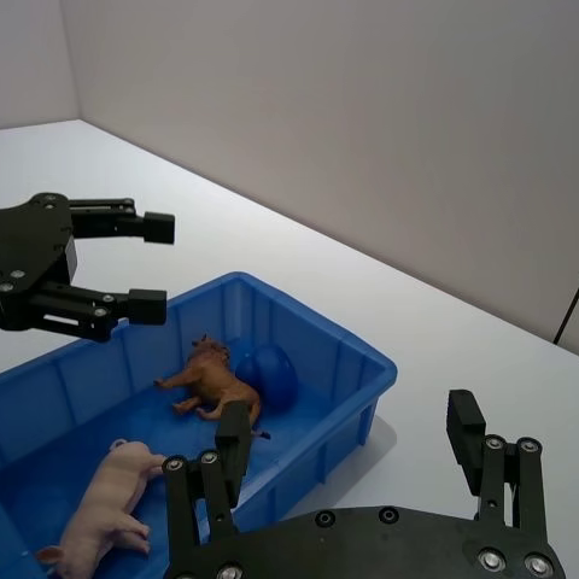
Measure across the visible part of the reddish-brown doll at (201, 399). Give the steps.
Physical span ≈ 4.9 cm
Endpoints: (182, 413), (235, 375)
Span in the image = √((235 − 182)² + (413 − 375)²) = 65 px
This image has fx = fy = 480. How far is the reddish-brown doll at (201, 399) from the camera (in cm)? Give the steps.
Distance from the camera = focal length × physical span / span in the image = 480 × 4.9 / 65 = 36.2 cm
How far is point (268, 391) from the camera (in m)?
0.371
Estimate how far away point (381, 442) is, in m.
0.374
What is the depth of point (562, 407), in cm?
42.7
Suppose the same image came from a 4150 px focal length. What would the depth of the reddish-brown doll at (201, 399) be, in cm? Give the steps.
Distance from the camera = focal length × physical span / span in the image = 4150 × 4.9 / 65 = 312.8 cm
